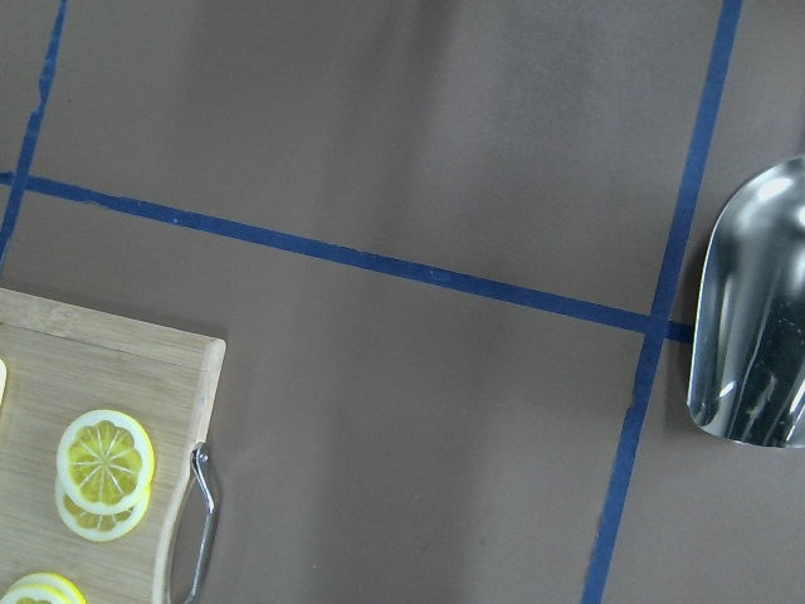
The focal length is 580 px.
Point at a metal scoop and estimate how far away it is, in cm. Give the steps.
Position in the image: (747, 371)
Edges: (745, 184), (745, 442)
Size in pixels = 442 − 184 = 258 px
Real size ≈ 12.8 cm
Depth = focal length × real size ÷ size in pixels = 580 × 12.8 ÷ 258 = 28.8 cm
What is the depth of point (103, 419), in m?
0.333
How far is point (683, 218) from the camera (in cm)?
31.5
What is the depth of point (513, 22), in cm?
33.4
